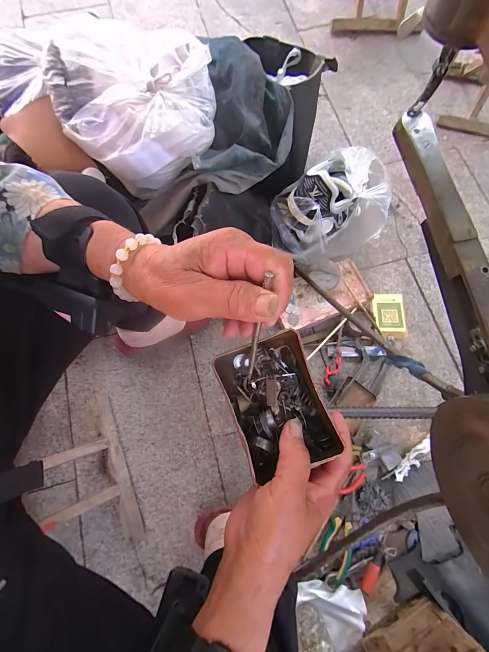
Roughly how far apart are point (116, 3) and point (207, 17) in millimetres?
453

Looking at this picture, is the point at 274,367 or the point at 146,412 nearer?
the point at 274,367

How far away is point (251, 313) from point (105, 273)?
0.125 metres

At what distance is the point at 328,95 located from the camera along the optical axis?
2.921 feet

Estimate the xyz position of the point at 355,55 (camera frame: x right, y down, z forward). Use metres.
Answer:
(0.348, -0.849, 0.911)

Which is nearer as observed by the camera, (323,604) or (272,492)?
(272,492)

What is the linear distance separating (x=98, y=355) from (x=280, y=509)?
626 mm

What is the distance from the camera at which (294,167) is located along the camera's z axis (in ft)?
2.582

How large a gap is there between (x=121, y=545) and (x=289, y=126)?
2.965ft

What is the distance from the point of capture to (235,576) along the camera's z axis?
0.198 meters

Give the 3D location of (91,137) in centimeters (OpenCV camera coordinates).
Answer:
(-25.8, -31.9, 49.0)

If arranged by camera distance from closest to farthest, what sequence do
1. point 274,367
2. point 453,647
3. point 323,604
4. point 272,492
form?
point 272,492 < point 274,367 < point 453,647 < point 323,604

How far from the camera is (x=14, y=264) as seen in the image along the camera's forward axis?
0.246 meters

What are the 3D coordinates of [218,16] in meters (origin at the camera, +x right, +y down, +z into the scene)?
(-0.101, -1.192, 1.115)

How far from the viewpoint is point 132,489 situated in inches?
23.77

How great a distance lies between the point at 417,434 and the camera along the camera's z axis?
635 mm

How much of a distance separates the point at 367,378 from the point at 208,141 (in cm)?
58.5

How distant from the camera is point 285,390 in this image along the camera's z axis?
261 mm

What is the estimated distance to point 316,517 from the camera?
0.213m

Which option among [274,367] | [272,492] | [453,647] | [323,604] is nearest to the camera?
[272,492]

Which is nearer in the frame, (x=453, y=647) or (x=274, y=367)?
(x=274, y=367)

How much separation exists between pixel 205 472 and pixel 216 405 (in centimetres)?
14.0

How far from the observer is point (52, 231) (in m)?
0.204
